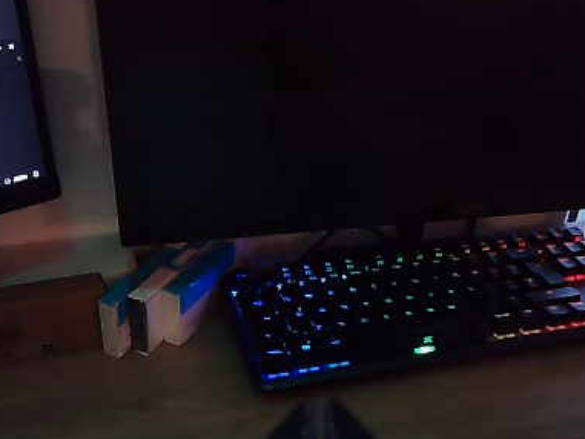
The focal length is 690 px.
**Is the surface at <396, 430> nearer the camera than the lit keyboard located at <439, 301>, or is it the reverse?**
The surface at <396, 430>

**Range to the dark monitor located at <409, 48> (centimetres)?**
47.7 centimetres

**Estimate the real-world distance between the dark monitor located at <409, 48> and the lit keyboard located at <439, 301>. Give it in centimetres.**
20.9 centimetres

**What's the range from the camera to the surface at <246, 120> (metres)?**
0.473 metres

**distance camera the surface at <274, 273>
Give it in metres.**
0.586 metres

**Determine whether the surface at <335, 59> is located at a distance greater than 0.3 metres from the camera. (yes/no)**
Yes

